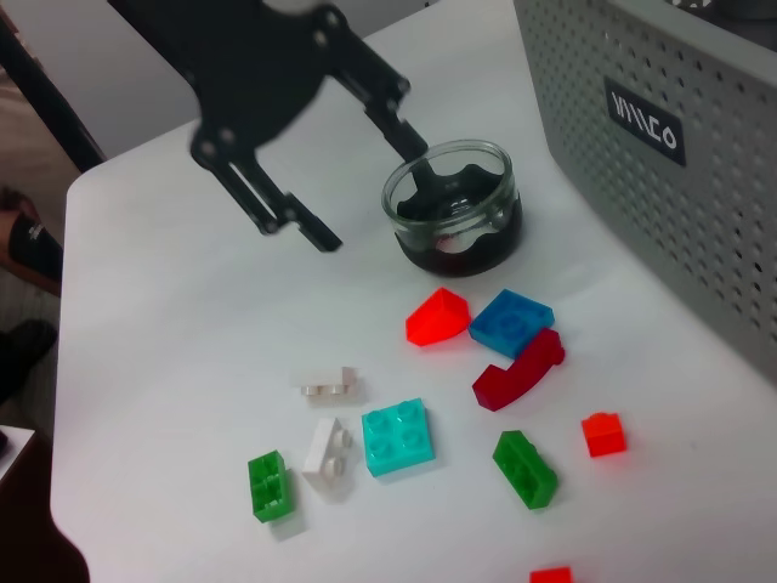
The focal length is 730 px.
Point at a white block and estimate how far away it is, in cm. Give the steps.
Location: (324, 462)
Endpoints: (316, 487), (339, 423)
Span in the image = √((339 − 316)² + (487 − 423)²) = 68 px
Actual span ≈ 3.3 cm
Depth = focal length × actual span ÷ span in the image = 730 × 3.3 ÷ 68 = 35.4 cm
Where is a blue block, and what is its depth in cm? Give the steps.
Location: (397, 442)
Endpoints: (364, 447), (428, 427)
Span in the image = √((428 − 364)² + (447 − 427)²) = 67 px
Actual span ≈ 3.2 cm
Depth = focal length × actual span ÷ span in the image = 730 × 3.2 ÷ 67 = 34.9 cm
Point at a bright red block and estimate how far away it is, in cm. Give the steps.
Location: (605, 437)
Endpoints: (599, 413), (609, 453)
Span in the image = √((609 − 599)² + (453 − 413)²) = 41 px
Actual span ≈ 1.8 cm
Depth = focal length × actual span ÷ span in the image = 730 × 1.8 ÷ 41 = 32.0 cm
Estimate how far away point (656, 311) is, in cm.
36.9
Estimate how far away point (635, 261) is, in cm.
39.7
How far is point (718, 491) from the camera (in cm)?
29.7
